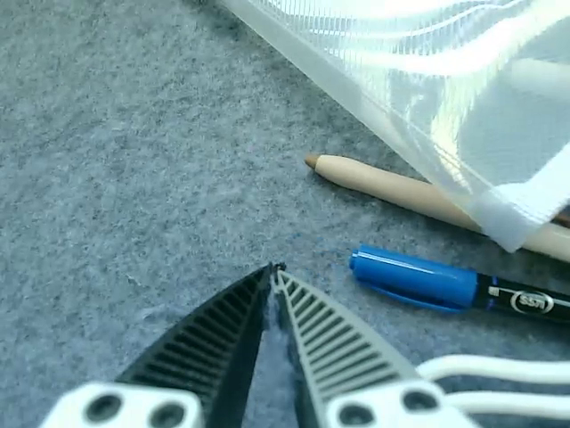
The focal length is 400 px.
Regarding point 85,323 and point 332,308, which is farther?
point 85,323

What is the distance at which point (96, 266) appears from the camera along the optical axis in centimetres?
17.8

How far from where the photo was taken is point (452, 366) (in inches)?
5.14

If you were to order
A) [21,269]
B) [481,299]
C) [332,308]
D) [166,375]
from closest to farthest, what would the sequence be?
[166,375] < [332,308] < [481,299] < [21,269]

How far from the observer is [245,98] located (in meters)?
0.180

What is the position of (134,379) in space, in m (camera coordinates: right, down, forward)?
(-0.032, 0.034, 0.084)

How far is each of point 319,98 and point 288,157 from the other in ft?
0.094

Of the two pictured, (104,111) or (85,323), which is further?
(104,111)

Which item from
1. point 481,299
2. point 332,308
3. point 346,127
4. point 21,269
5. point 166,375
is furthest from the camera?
point 21,269

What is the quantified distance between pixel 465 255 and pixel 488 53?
7.9 cm

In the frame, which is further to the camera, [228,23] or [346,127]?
[228,23]

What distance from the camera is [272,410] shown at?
0.479 ft

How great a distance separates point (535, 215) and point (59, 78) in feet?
0.730

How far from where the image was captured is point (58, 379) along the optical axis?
16.9 cm

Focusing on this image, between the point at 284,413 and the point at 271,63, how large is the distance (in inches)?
5.64

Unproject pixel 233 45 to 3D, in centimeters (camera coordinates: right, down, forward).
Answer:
(-2.5, -7.8, 18.7)

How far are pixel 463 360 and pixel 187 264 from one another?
0.108 m

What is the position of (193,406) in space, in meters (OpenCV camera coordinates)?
(-0.017, 0.035, 0.074)

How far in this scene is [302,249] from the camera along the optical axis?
0.158 meters

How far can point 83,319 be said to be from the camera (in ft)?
0.567

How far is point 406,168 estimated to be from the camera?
156 millimetres

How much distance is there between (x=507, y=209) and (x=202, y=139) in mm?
123

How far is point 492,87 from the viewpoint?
153 millimetres
